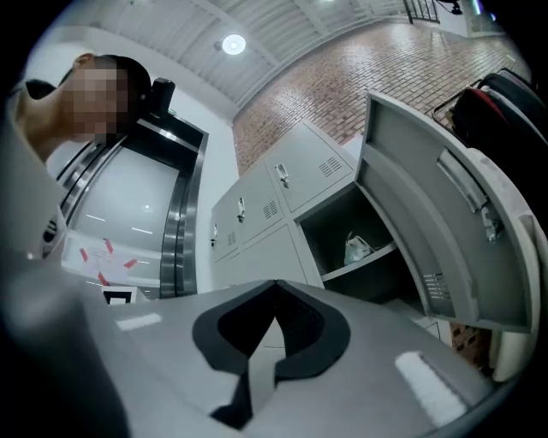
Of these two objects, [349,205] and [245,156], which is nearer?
[349,205]

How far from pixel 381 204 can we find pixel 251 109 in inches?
126.64

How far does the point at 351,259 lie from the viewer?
0.370 metres

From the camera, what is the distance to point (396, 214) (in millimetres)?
240

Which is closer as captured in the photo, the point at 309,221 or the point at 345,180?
the point at 345,180

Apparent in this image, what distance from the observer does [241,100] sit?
2853 mm

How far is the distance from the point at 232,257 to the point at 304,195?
466 mm

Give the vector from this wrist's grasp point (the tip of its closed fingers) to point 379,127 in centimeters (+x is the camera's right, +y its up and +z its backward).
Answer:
(21.0, 22.9, -7.4)

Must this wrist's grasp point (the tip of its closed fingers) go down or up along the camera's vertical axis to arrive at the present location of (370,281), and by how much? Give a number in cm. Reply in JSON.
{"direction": "down", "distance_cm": 25.9}

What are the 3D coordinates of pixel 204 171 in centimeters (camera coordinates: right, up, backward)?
(-74.4, 47.5, -120.8)

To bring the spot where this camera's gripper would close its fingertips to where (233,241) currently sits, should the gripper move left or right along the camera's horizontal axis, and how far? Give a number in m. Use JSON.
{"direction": "left", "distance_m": 0.217}

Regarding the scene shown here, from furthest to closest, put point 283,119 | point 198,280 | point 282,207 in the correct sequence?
point 283,119, point 198,280, point 282,207

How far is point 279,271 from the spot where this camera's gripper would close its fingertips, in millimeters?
360

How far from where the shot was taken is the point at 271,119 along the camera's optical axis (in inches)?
63.77

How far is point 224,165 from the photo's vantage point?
1583 mm

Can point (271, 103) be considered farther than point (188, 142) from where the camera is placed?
Yes

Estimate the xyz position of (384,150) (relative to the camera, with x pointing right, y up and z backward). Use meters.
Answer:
(0.223, 0.138, -0.202)

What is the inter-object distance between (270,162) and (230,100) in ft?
13.112

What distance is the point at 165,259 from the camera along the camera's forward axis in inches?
28.01

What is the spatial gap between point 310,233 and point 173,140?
1556 mm

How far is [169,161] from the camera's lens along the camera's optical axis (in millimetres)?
1100

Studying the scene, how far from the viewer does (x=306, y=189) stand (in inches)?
18.25

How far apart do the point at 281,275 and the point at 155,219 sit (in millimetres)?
1026

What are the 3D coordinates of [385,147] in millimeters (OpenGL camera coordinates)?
(221, 140, -195)

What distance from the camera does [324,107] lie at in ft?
3.395

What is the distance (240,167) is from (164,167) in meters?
0.985

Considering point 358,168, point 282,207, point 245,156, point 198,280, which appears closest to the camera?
point 358,168
